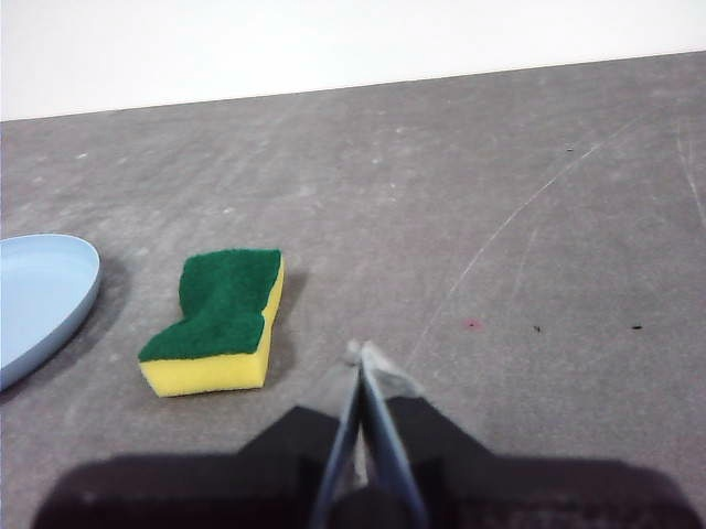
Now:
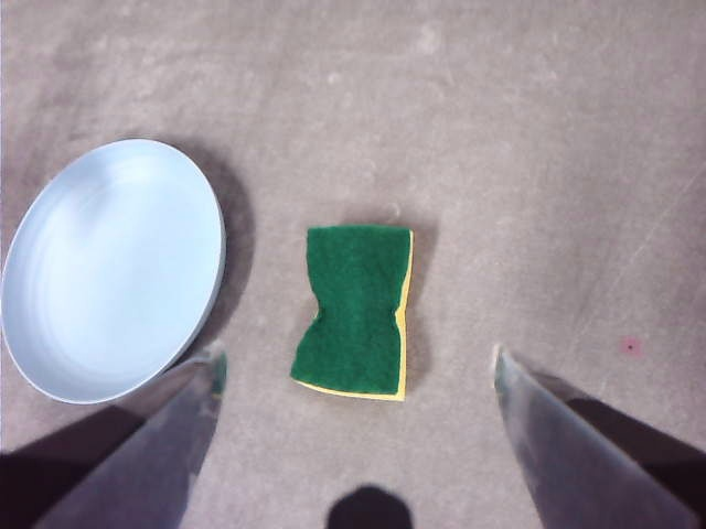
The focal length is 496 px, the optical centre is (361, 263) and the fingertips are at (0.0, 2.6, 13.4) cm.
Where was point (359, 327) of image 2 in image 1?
[223, 306]
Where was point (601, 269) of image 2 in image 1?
[440, 284]
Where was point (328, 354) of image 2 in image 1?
[186, 331]
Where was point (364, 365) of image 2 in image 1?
[224, 329]
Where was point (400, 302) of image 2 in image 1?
[268, 302]
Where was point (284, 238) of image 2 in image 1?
[158, 297]
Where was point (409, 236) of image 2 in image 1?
[280, 256]
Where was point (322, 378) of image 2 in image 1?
[176, 347]
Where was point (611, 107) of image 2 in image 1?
[433, 208]
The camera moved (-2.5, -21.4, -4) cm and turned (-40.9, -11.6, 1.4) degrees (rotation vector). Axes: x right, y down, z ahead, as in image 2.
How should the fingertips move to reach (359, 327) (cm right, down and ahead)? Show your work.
Same point in image 1: (223, 306)
Lens distortion: small
Corrected for the turn = (223, 306) rotated by (40.9, 11.6, -1.4) degrees = (309, -88)
Shift in y = -88 − 327 = -415 px
Pixels from centre = -88 − 263 = -351 px
Depth = (focal length × move down − pixels from centre × move ahead) ÷ shift = (496 × (-21.4) − (-351) × (-4)) ÷ (-415) = (-10614.4 − 1404) ÷ (-415) = -12018.4 ÷ (-415) = 29.0 cm
Right of the camera = (x − centre x) × depth ÷ focal length = (359 − 361) × 29.0 ÷ 496 = -0.1 cm
Down from the camera = (y − centre y) × depth ÷ focal length = (327 − 263) × 29.0 ÷ 496 = 3.7 cm
From the fingertips = (right, down, depth) − fingertips = (-0.1, 3.7, 29.0) − (0.0, 2.6, 13.4) = (-0.1, 1.1, 15.6) cm
Would closing now pinch that exact spot? no
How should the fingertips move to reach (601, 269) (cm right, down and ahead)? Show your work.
Same point in image 1: (440, 284)
Lens distortion: small
Corrected for the turn = (440, 284) rotated by (40.9, 11.6, -1.4) degrees = (588, -151)
Shift in y = -151 − 269 = -420 px
Pixels from centre = -151 − 263 = -414 px
Depth = (focal length × move down − pixels from centre × move ahead) ÷ shift = (496 × (-21.4) − (-414) × (-4)) ÷ (-420) = (-10614.4 − 1656) ÷ (-420) = -12270.4 ÷ (-420) = 29.2 cm
Right of the camera = (x − centre x) × depth ÷ focal length = (601 − 361) × 29.2 ÷ 496 = 14.1 cm
Down from the camera = (y − centre y) × depth ÷ focal length = (269 − 263) × 29.2 ÷ 496 = 0.4 cm
From the fingertips = (right, down, depth) − fingertips = (14.1, 0.4, 29.2) − (0.0, 2.6, 13.4) = (14.1, -2.2, 15.8) cm
Would closing now pinch that exact spot? no
